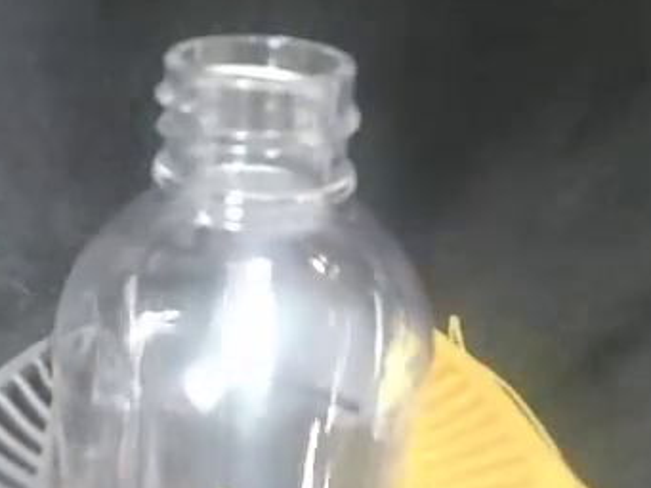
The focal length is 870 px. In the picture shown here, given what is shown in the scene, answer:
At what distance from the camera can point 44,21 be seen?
121 millimetres

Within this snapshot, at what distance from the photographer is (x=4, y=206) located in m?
0.13

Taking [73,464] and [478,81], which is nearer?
[73,464]

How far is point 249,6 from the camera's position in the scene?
12.7cm

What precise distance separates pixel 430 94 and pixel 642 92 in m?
0.04

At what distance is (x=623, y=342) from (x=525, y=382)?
0.76 inches

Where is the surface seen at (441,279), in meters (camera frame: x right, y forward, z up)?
(0.020, 0.156, -0.006)

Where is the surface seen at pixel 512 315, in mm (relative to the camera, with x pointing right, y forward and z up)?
(34, 163, -13)

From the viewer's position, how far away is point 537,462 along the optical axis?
0.10 meters

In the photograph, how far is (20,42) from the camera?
0.399 ft

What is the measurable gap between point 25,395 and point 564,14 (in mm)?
97

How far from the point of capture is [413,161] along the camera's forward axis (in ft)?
0.47

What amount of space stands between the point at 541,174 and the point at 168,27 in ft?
0.22

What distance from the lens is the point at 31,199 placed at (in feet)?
0.44

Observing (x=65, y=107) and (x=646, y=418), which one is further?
(x=646, y=418)

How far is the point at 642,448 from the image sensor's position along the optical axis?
0.605ft

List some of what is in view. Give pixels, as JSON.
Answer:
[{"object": "clear uncapped bottle", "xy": [254, 216]}]
